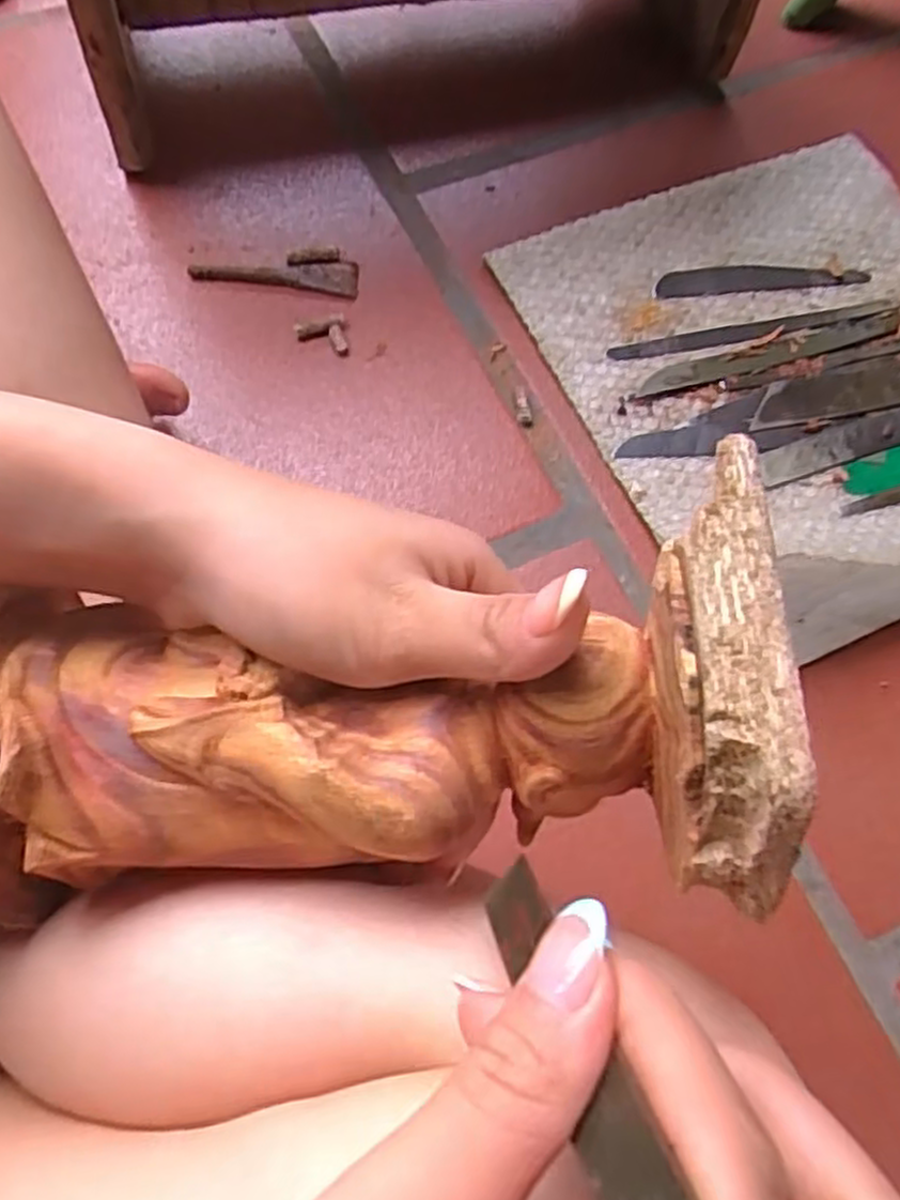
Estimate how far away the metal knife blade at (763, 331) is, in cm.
50.3
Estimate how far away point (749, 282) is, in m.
0.514
